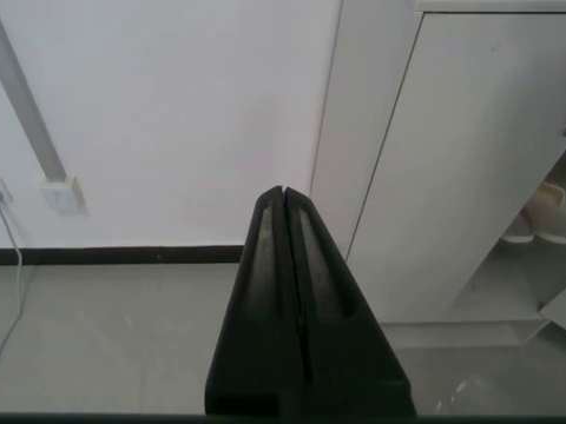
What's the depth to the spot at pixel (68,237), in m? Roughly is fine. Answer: 0.90 m.
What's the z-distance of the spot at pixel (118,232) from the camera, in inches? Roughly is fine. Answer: 35 in.
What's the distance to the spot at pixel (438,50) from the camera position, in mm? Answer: 370 mm.
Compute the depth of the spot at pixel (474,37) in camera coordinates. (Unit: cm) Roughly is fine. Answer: 37 cm.
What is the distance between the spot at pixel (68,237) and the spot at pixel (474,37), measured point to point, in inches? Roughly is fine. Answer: 35 in.
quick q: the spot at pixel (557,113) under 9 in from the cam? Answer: No.
